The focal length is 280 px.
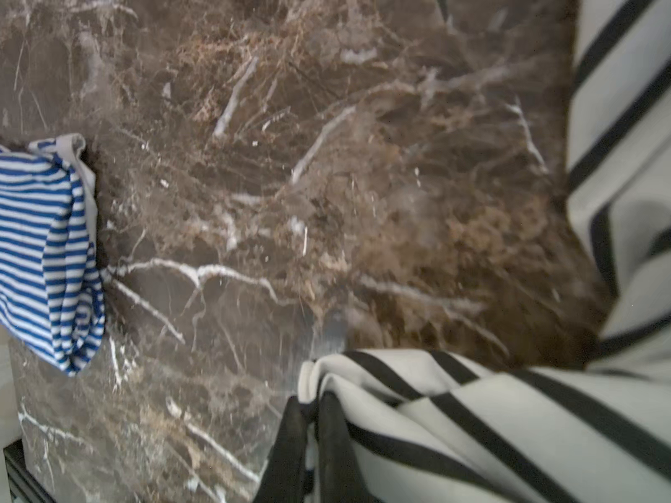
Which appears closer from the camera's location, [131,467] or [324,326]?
[324,326]

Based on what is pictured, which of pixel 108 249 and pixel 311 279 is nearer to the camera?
pixel 311 279

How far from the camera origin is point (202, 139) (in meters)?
0.15

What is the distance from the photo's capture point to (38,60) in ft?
0.66

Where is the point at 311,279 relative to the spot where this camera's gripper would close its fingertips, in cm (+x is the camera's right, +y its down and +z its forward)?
(-0.5, -3.7, 4.4)

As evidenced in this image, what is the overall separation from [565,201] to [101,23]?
0.875ft

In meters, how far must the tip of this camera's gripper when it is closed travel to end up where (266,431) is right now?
0.09

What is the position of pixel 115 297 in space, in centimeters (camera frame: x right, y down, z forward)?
(-17.3, 3.4, 20.7)

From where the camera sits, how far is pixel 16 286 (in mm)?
215

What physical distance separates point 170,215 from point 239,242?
0.187 feet

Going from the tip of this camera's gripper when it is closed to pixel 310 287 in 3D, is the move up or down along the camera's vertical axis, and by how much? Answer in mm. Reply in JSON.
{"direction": "up", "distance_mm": 33}

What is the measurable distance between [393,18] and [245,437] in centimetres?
21.8

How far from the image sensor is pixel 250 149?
0.463ft

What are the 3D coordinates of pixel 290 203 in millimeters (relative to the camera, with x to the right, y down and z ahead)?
(-23, -22, 137)

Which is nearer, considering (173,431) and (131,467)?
(173,431)

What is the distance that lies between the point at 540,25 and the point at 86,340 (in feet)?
1.05

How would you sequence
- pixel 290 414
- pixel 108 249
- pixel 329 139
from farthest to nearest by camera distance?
pixel 108 249
pixel 329 139
pixel 290 414

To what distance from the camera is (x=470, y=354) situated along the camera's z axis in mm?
117

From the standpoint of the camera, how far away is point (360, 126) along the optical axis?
120mm

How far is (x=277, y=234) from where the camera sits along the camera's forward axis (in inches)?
5.63

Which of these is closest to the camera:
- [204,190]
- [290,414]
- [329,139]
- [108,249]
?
[290,414]

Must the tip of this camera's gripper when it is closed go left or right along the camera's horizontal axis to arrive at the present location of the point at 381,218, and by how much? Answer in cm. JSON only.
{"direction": "right", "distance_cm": 2.6}

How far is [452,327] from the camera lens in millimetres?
118

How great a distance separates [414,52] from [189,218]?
5.53 inches

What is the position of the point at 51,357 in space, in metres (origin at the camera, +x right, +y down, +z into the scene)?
(-0.223, 0.078, 0.203)

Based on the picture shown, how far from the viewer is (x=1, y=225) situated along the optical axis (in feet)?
0.69

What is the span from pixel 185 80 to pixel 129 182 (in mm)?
79
